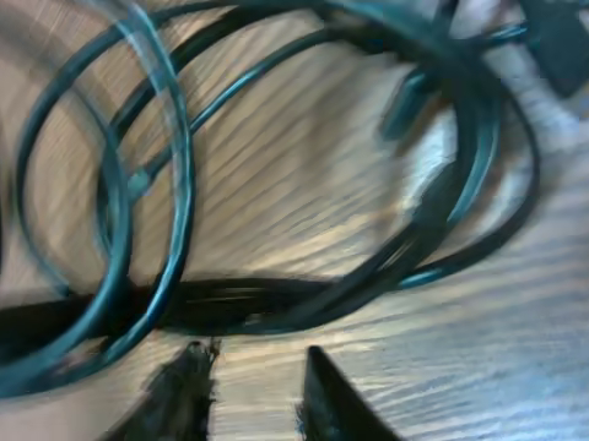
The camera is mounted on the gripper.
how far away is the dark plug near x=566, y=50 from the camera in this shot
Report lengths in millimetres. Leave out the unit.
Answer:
131
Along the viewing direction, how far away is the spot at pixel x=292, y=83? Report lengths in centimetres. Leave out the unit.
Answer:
18.1
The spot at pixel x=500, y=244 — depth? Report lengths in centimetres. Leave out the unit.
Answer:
14.8
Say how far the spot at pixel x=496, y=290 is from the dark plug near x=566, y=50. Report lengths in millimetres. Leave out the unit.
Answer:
82
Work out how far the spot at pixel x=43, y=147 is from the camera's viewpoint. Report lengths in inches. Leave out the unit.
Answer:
11.7
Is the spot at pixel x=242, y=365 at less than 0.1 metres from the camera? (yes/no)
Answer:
No
